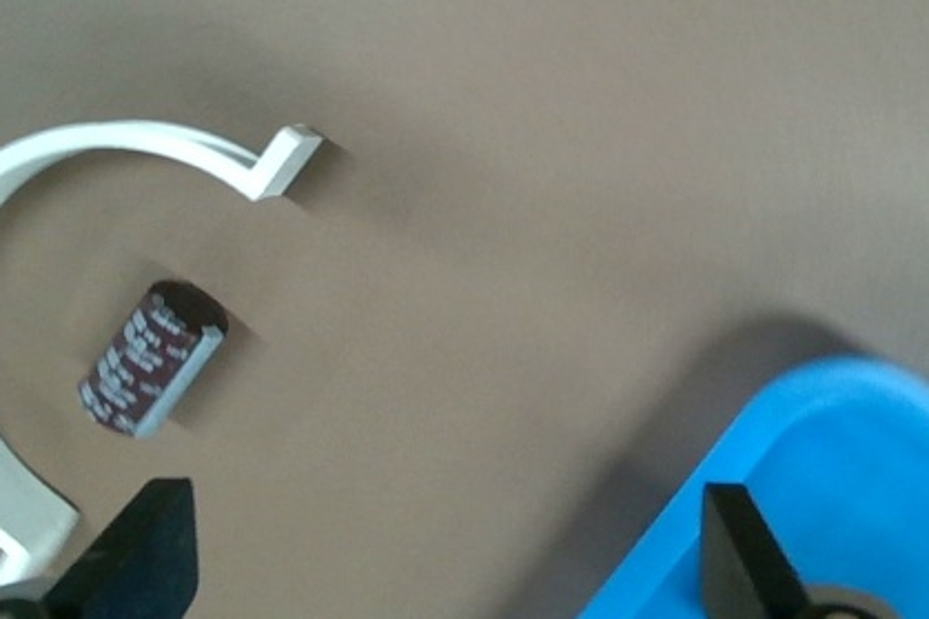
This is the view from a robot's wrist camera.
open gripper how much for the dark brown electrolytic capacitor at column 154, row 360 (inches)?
~1.1 in
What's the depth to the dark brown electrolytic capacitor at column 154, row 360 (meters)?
~0.277 m
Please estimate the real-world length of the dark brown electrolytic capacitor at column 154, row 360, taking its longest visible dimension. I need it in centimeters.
~5.2 cm
